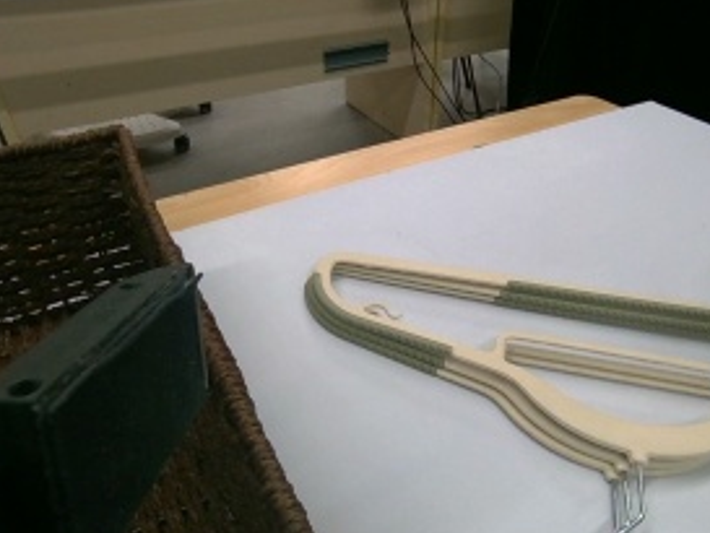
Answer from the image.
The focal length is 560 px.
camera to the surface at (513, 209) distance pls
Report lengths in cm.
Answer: roughly 48.4 cm
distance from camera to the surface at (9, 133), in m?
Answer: roughly 1.322 m
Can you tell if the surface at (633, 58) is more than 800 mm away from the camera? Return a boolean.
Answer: true
